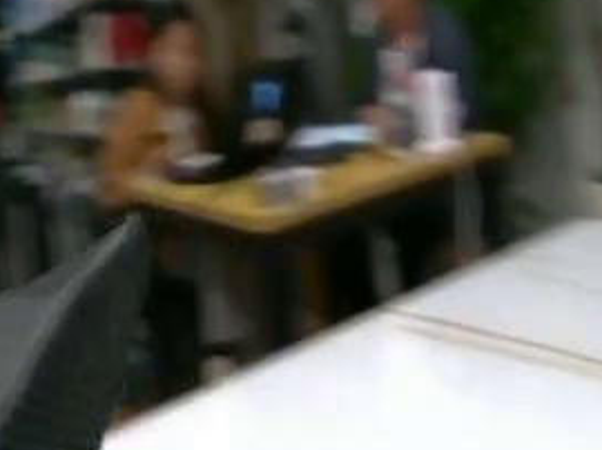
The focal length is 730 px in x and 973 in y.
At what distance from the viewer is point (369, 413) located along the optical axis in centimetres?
69.1

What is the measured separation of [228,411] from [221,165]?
140.9cm

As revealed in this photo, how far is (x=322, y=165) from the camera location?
6.575 feet

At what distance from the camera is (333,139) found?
206.4 centimetres

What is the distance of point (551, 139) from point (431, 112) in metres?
1.365

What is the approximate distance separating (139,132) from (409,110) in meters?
0.930

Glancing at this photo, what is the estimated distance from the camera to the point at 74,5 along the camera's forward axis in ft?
10.369

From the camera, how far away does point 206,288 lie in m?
2.452

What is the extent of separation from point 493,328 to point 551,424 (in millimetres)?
201

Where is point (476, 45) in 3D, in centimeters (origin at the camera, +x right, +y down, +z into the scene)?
(67.9, -52.1, 272.6)

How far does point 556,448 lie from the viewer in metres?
0.564

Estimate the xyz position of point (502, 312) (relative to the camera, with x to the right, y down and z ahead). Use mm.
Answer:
(240, 77, 831)

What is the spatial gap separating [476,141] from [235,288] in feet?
3.055

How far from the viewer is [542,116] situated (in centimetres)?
304.9

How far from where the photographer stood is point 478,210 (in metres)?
1.967

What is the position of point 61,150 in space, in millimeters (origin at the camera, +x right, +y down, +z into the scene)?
(-1069, -255, 3361)

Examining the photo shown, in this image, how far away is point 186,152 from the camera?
236.8 centimetres
